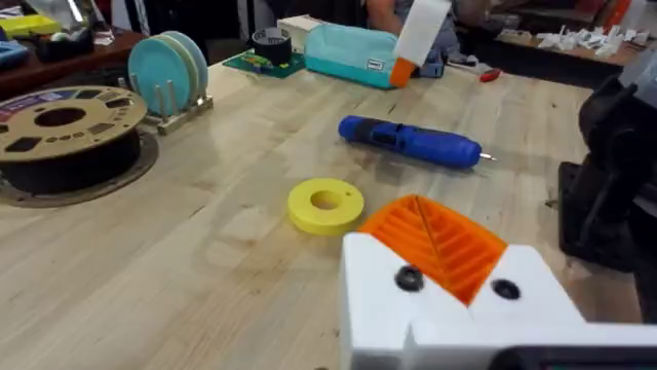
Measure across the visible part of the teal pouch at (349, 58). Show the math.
Actual size ≈ 10.2 cm
Opposite edges: (347, 78), (354, 27)
Size in pixels = √((354 − 347)² + (78 − 27)²) = 51 px
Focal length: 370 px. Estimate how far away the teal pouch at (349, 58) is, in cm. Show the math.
Depth = focal length × actual size / size in pixels = 370 × 10.2 / 51 = 74.0 cm
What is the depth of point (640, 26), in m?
1.432
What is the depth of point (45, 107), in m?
0.482
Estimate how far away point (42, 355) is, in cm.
28.9
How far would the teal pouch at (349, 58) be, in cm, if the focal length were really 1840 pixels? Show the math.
Depth = focal length × actual size / size in pixels = 1840 × 10.2 / 51 = 368.0 cm
